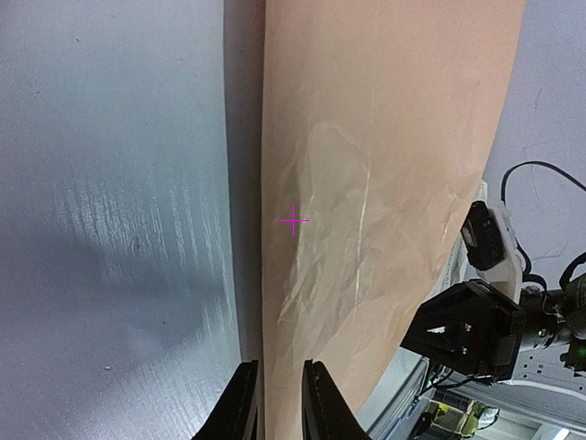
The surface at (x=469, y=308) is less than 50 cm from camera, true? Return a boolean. true
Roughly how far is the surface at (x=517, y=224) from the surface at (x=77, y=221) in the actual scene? around 73.0 cm
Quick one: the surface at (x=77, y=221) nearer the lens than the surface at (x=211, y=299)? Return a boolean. true
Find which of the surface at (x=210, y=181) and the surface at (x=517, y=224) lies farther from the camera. the surface at (x=517, y=224)
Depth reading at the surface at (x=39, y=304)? around 6.1 cm
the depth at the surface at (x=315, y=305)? around 14.7 cm
